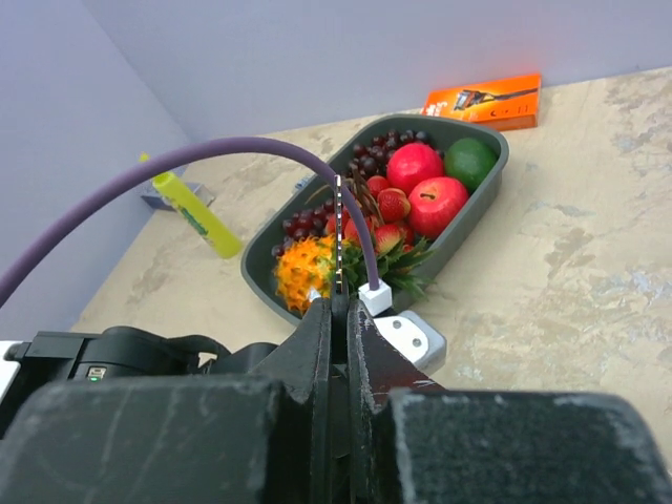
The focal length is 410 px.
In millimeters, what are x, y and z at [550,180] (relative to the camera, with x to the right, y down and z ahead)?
(262, -100, 521)

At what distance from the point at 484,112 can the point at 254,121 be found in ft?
1.67

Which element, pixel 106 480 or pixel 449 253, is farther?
pixel 449 253

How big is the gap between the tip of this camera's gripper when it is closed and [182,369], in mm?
134

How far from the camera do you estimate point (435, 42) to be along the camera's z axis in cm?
64.1

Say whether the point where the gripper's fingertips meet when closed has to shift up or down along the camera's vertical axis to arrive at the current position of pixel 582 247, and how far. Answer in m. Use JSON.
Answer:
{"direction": "up", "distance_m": 0.030}

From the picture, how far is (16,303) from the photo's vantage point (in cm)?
71.5

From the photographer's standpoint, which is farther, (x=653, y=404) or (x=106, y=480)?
(x=653, y=404)

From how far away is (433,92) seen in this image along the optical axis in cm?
70.6

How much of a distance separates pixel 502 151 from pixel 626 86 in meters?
0.24

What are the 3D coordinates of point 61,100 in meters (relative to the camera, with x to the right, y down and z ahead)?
(-0.538, -0.301, 0.776)

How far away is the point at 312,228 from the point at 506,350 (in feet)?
0.95

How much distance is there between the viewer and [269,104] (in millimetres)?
854

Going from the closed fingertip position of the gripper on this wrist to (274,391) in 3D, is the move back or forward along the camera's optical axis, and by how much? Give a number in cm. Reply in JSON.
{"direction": "back", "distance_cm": 11.0}

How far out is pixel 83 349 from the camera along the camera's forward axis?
208mm

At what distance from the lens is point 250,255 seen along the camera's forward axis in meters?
0.58

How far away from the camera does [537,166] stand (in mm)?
544

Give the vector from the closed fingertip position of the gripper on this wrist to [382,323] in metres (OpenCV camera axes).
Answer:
(0.028, 0.027, 0.136)

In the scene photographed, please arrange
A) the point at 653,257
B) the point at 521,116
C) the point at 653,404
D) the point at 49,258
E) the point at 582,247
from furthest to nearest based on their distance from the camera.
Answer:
the point at 49,258
the point at 521,116
the point at 582,247
the point at 653,257
the point at 653,404

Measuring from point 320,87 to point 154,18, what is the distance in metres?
0.34

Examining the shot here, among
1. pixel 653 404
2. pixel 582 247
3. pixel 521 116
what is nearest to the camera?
pixel 653 404

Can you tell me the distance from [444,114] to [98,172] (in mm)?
690

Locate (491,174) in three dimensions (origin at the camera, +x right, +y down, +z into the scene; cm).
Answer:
(17.2, -9.7, 47.9)

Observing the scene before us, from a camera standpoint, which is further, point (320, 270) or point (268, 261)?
point (268, 261)

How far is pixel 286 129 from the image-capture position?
0.90 m

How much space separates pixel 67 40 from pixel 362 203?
0.71 m

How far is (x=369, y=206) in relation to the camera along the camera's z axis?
1.652 ft
